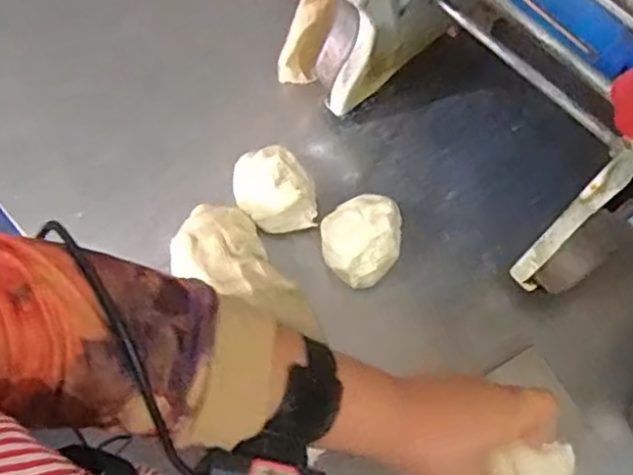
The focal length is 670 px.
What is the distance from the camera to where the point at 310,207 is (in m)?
0.555

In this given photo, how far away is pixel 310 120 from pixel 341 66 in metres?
0.078

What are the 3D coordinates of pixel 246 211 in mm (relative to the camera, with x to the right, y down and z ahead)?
(-58, -22, 555)

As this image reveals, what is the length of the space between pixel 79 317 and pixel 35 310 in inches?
0.80

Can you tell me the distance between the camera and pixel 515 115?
0.629 metres

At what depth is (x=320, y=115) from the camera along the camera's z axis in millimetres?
626

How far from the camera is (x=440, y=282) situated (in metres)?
0.572

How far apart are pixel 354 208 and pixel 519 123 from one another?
19.2cm

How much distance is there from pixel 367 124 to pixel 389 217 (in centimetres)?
12.7

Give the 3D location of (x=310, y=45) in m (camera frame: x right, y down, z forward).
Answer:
(-0.005, -0.174, 0.607)

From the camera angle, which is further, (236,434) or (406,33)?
(406,33)

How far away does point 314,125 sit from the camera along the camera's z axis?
624 mm

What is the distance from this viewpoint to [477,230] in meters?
0.585

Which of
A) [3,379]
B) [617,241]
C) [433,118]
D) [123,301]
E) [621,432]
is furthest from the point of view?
[433,118]

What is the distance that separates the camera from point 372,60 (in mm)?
555

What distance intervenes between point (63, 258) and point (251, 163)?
262 millimetres

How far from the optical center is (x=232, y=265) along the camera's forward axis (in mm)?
509

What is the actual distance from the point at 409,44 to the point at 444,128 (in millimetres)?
86

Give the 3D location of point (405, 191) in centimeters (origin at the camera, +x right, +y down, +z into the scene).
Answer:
(8.0, -4.1, 59.9)

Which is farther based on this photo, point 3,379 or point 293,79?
point 293,79

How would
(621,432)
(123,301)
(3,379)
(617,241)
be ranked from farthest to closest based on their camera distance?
(621,432), (617,241), (123,301), (3,379)

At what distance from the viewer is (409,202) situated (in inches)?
23.37

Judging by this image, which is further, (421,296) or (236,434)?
(421,296)
